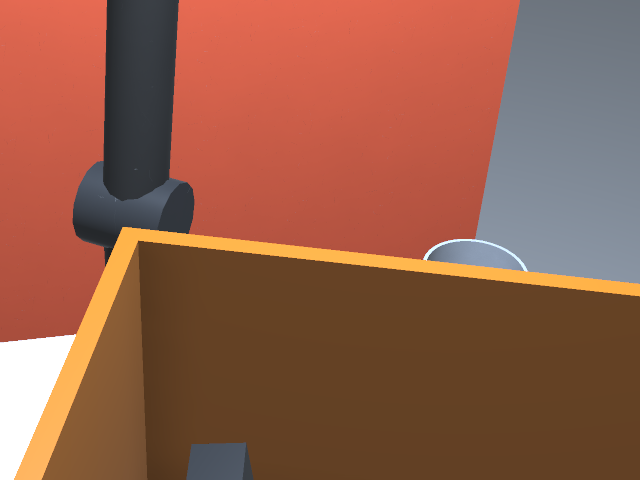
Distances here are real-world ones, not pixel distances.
Q1. Distance, the point at (x=326, y=391) to the point at (x=325, y=337)?
A1. 46 millimetres

Q2. Find how much deeper the point at (x=408, y=151) is than the point at (x=609, y=403) in this image.
A2. 497 millimetres

Q3. Which is farther out, the point at (x=326, y=391) or the point at (x=176, y=103)?
A3. The point at (x=176, y=103)

Q4. Let me know the depth of the point at (x=154, y=24).
A4. 694 millimetres

Q5. What's the depth of the point at (x=299, y=389) in this frame?
A5. 695 millimetres

Q6. Looking at this photo, what's the depth of the point at (x=325, y=337)?
A6. 668 millimetres

Q7. If you stretched a string from the point at (x=609, y=403) straight to the point at (x=408, y=151), how long would it be?
A7. 543 millimetres

